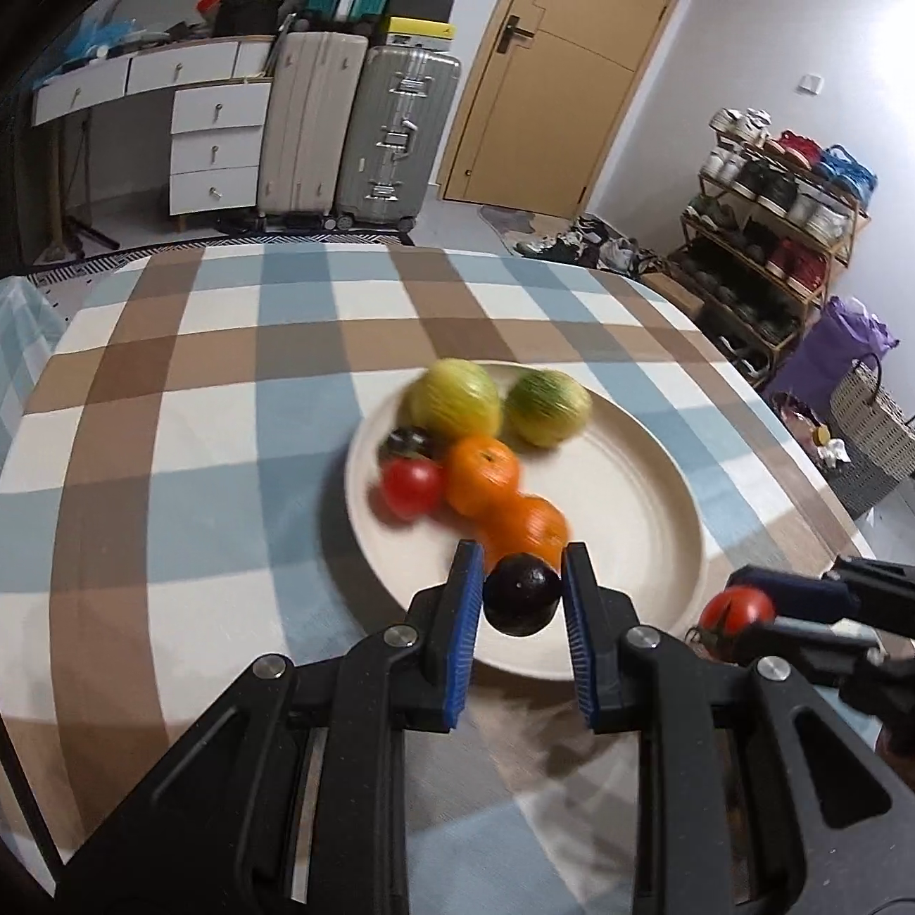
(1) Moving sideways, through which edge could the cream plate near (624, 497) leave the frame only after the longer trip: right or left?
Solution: Left.
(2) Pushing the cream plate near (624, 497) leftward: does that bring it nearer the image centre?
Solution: Yes.
